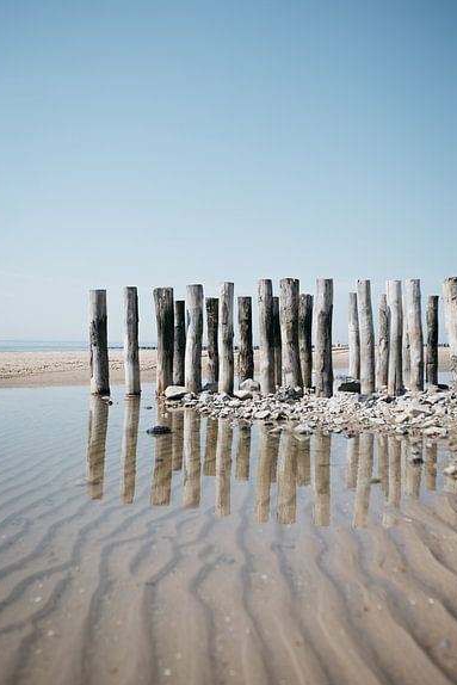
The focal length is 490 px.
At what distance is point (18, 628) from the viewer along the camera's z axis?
2.32 meters

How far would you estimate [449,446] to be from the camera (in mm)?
6158

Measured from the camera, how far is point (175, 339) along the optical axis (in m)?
11.9

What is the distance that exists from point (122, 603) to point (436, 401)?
8068mm

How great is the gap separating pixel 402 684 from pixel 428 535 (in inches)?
64.3

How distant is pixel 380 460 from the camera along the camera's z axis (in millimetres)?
5602

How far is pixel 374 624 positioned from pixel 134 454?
4.03 metres

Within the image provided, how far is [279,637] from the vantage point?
225cm

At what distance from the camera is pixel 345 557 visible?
307 cm

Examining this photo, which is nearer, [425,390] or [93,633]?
[93,633]

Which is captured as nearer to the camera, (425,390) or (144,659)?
(144,659)

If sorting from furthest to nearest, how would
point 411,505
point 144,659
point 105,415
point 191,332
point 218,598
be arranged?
point 191,332 > point 105,415 > point 411,505 > point 218,598 > point 144,659

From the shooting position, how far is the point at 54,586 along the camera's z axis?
8.88 ft

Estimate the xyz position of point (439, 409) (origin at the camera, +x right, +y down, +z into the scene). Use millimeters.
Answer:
(3525, 1128, 8214)

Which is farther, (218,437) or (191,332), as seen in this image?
(191,332)

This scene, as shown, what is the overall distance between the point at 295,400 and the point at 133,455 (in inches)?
188

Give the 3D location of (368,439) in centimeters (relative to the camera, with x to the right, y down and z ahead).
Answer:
(190, 133, 669)

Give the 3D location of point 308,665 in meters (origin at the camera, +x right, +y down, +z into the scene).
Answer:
(0.33, 1.35, 2.06)

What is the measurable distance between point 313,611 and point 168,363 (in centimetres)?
944

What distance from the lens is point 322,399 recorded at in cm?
999

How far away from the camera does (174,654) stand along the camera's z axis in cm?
214

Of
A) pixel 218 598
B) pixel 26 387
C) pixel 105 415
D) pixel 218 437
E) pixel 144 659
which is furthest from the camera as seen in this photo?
pixel 26 387

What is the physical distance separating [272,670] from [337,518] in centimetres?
186
